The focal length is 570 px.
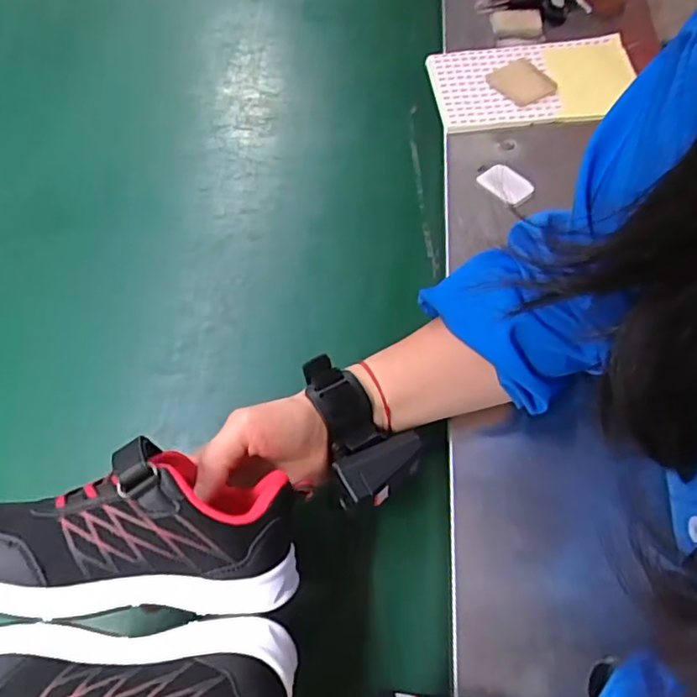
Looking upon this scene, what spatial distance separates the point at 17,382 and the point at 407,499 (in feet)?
1.102

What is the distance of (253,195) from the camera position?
1.893ft

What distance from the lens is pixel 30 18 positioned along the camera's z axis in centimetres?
72.4

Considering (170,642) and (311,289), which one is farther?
(311,289)

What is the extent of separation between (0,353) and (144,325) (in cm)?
12.2

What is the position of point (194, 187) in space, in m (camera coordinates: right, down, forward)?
(-0.158, -0.165, 0.584)

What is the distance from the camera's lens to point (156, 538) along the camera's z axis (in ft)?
0.958

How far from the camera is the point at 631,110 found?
32.1cm

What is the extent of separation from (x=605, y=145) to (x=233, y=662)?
0.345 meters

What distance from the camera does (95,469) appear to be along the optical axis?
442 millimetres

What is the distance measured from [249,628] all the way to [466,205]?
1.439 feet

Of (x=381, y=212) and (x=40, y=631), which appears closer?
(x=40, y=631)

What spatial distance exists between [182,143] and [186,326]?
0.238 meters

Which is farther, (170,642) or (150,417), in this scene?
(150,417)

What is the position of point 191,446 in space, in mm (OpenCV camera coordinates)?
(-126, 78, 454)

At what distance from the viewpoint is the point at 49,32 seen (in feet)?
2.386

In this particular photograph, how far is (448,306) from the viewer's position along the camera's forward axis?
1.325ft

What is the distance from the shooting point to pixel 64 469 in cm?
44.1

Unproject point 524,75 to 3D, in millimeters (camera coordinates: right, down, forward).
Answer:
(181, -281, 585)

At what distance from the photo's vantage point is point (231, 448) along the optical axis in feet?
1.109

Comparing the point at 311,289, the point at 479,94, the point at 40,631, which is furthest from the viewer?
the point at 479,94

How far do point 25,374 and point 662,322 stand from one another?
470 millimetres

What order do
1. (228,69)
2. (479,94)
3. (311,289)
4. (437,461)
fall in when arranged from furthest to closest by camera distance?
1. (228,69)
2. (479,94)
3. (311,289)
4. (437,461)
